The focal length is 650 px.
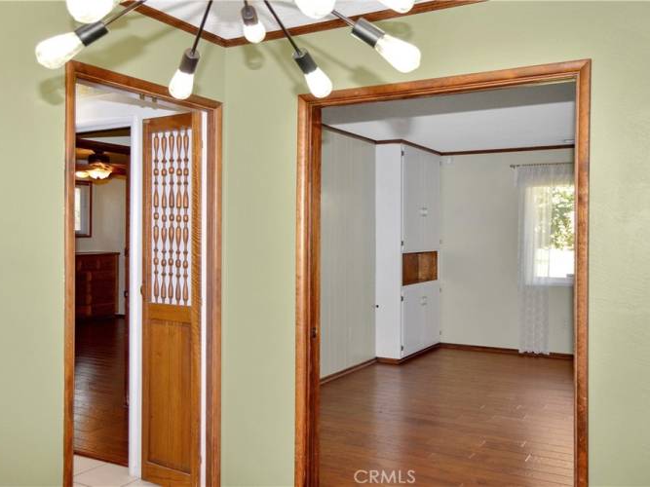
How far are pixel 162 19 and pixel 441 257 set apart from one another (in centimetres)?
575

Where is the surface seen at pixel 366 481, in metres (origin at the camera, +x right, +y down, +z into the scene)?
(0.24, 1.39, 3.79)

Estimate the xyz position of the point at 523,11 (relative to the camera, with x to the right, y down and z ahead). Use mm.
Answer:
(818, -957, 2685)

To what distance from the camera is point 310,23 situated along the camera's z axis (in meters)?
3.11

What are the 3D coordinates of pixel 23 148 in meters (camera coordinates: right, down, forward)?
(-1.11, -0.35, 2.38)

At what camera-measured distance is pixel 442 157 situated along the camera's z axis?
8126 millimetres

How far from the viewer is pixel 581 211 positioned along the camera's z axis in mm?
2571

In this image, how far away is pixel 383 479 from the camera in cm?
382

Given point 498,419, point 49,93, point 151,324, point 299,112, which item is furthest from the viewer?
point 498,419

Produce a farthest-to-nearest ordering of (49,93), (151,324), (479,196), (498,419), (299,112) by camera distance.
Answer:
(479,196)
(498,419)
(151,324)
(299,112)
(49,93)

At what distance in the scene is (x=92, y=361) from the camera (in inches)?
276

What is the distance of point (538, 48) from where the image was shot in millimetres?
2661

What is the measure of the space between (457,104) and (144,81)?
2.82m

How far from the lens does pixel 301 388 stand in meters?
3.22

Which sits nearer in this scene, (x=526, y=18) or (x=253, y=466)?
(x=526, y=18)

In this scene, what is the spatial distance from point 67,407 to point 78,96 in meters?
2.22

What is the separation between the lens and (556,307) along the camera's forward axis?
7508 mm

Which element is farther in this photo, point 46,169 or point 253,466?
point 253,466

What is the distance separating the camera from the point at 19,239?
93.4 inches

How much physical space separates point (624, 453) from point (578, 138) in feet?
4.04

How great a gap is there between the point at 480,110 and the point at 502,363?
315 cm

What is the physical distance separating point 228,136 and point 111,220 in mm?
7732

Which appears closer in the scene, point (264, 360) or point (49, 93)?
point (49, 93)
